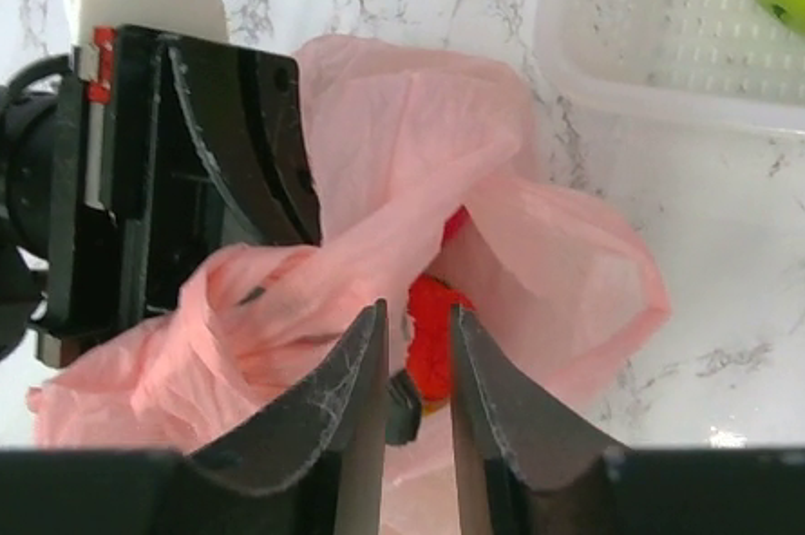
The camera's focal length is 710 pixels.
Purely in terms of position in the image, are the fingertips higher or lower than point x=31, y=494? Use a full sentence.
In the image, the fingertips appear higher than point x=31, y=494.

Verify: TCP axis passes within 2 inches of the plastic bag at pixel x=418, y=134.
yes

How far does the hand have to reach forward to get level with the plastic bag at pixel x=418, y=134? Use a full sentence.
The remaining forward travel before the fingers are even with the plastic bag at pixel x=418, y=134 is 3.2 inches.

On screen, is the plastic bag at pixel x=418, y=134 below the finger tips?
No.

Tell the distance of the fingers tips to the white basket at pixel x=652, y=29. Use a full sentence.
The white basket at pixel x=652, y=29 sits 12.8 inches from the gripper's fingertips.

